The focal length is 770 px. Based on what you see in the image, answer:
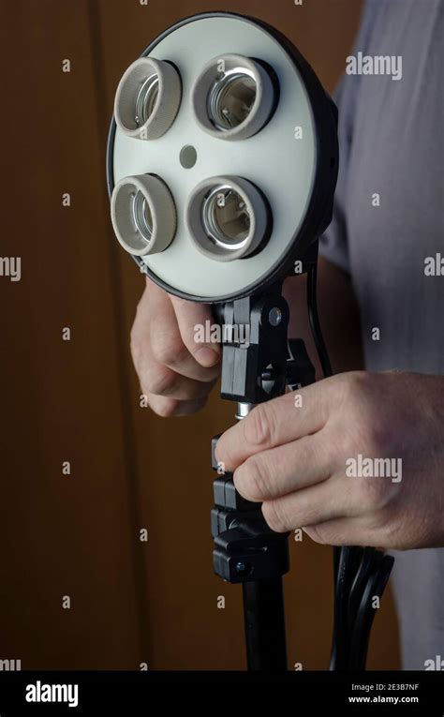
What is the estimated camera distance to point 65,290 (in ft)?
2.97

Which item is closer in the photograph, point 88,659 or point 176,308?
point 176,308

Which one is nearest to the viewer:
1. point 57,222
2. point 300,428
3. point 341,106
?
point 300,428

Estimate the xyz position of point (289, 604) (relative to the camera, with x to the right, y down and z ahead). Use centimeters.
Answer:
(9, 31, 97)

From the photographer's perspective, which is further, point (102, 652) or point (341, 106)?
point (102, 652)

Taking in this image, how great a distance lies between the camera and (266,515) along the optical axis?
0.41 m

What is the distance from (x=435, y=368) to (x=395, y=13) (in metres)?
0.29

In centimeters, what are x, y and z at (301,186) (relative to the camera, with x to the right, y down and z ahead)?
(4, -8, 36)

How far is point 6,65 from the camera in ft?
2.69

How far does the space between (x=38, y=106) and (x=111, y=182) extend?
480 mm

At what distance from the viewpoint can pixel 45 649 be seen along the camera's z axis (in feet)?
3.04

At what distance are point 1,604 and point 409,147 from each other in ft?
2.18

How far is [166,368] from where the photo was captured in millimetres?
518

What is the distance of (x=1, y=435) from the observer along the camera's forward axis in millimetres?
862

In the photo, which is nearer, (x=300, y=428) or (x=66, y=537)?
(x=300, y=428)

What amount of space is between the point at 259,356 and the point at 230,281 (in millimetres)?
41

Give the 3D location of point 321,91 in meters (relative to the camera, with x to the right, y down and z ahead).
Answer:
(0.05, -0.13, 0.36)

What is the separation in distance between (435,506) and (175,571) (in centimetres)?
67

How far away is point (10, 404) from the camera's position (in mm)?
869

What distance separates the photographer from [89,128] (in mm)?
897

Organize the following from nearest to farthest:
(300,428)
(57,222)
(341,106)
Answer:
(300,428) → (341,106) → (57,222)

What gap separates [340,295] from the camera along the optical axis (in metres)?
0.66

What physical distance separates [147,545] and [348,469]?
68cm
